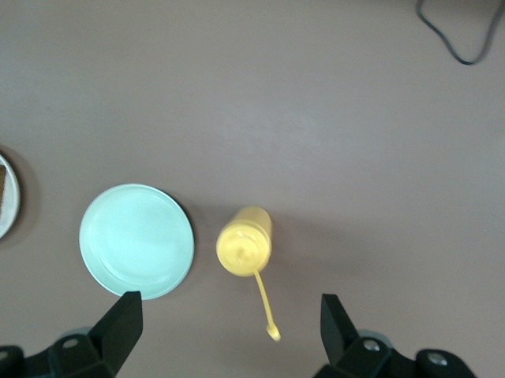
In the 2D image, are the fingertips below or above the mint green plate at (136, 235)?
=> below
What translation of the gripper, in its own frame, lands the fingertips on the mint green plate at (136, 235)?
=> left 7.5 inches, down 2.4 inches and forward 14.3 inches
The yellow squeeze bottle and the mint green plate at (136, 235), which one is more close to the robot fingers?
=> the yellow squeeze bottle
